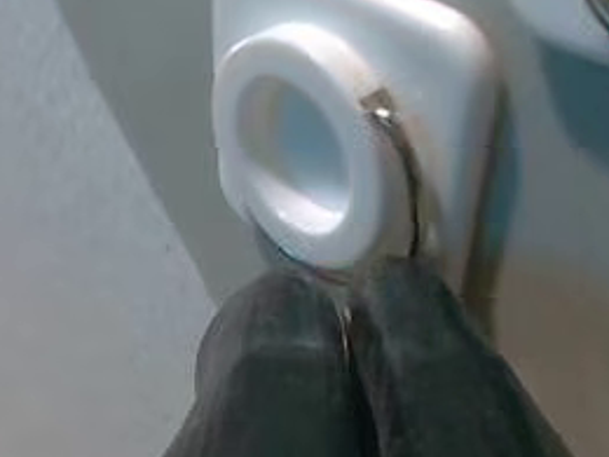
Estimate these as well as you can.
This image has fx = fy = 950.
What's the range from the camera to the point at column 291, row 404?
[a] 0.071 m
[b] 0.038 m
a
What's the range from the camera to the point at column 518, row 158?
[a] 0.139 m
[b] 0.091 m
b
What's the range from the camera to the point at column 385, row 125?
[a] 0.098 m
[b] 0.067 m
a
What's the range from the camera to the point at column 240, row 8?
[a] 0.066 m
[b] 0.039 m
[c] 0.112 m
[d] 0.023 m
c
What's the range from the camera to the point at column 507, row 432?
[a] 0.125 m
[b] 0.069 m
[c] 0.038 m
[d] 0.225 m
b
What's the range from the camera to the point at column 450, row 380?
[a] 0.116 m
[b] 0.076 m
b
